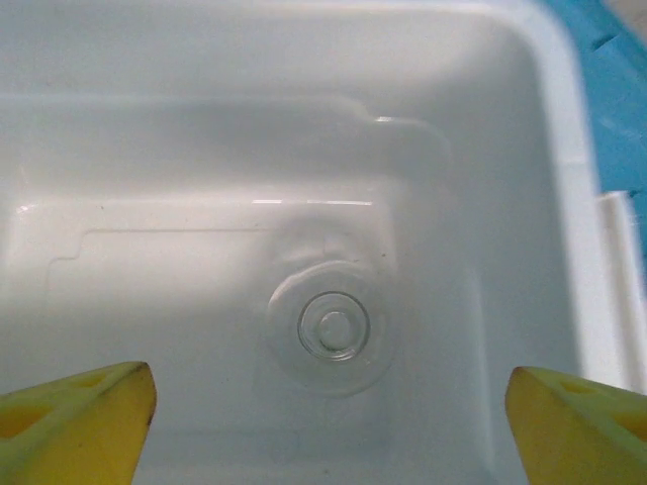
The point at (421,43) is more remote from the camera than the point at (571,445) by 7.2 centimeters.
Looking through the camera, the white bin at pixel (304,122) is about 18.9 centimeters away.
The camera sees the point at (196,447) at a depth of 25.6 centimeters.
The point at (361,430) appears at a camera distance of 26.3 centimeters.
